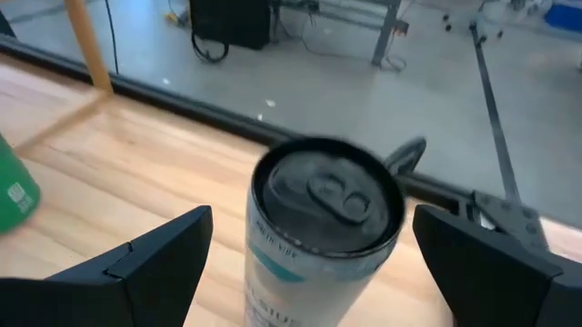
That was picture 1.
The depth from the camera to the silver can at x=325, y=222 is 92mm.
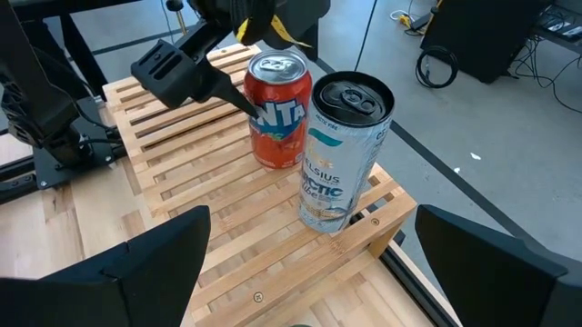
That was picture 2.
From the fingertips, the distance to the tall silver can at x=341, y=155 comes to 99mm.
